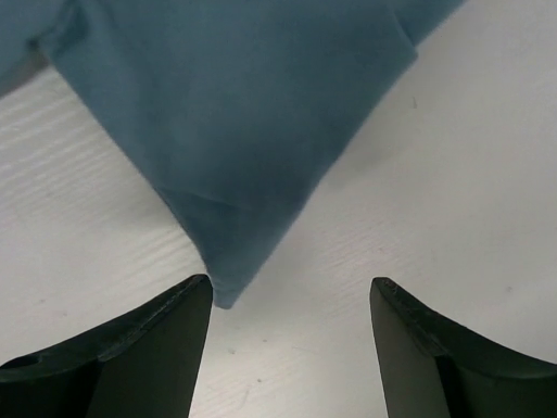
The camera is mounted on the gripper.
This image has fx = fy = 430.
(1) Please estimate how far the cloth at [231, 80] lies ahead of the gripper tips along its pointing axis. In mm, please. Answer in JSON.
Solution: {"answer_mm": 48}
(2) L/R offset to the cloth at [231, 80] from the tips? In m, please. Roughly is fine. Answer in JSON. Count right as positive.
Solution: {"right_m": -0.02}
